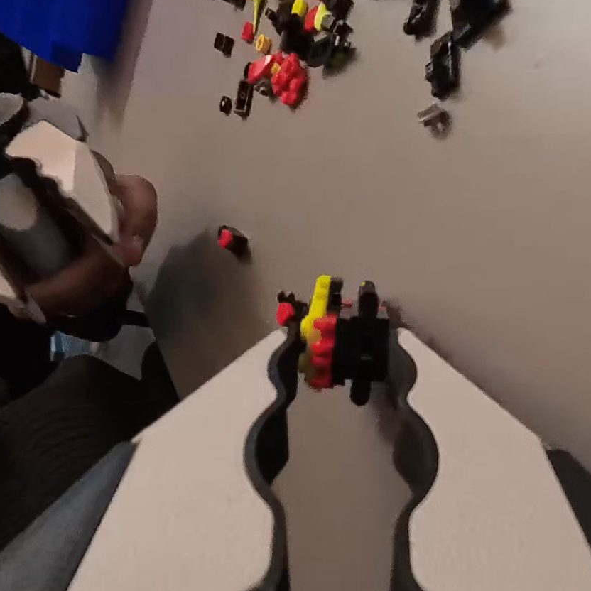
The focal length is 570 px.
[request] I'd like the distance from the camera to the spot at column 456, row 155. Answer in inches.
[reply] 6.5 inches.
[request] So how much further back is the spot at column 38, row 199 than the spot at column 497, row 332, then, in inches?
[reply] 6.6 inches.
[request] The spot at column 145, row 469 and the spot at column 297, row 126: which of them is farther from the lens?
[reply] The spot at column 297, row 126.
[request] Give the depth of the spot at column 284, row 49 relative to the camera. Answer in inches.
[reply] 10.3 inches.
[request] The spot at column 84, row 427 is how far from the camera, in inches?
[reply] 11.2 inches.
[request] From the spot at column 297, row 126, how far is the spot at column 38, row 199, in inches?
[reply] 5.6 inches.
